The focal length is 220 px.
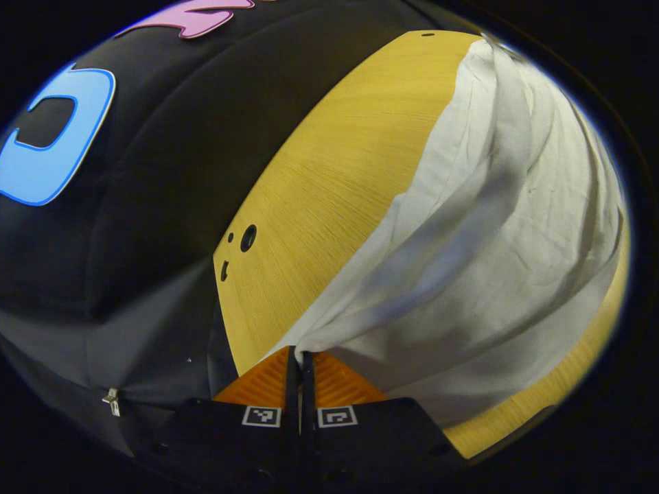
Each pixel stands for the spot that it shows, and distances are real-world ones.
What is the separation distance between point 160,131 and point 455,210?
39.3 centimetres

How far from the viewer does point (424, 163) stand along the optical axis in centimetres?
16.3

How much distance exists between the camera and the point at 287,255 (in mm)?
265

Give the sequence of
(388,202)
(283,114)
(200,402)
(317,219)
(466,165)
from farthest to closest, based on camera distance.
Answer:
(283,114), (317,219), (388,202), (466,165), (200,402)

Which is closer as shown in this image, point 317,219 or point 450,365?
point 450,365

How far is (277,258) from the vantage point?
0.28 meters

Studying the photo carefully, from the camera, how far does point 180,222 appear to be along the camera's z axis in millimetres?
365

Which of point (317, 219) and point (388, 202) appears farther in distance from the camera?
point (317, 219)

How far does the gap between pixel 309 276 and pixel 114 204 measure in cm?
35.3

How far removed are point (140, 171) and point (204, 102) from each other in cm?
16.6

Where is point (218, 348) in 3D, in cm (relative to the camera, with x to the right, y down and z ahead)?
(-28.8, 31.1, 47.5)

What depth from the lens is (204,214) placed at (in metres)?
0.40

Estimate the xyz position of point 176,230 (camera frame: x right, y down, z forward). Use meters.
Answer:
(-0.310, -0.041, 0.370)

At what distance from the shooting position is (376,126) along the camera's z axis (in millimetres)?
238

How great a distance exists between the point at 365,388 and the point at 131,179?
0.42m

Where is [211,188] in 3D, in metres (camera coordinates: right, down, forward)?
(-0.227, -0.133, 0.372)

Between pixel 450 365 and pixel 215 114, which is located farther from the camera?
pixel 215 114

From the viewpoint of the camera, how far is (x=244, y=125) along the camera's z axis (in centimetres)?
32.2

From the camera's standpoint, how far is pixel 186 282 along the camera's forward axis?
467 millimetres

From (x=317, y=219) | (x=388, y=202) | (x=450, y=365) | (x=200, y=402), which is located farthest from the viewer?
(x=317, y=219)

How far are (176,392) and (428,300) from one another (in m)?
0.59

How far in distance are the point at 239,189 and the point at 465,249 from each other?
43.5 cm

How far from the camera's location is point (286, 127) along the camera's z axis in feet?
1.27
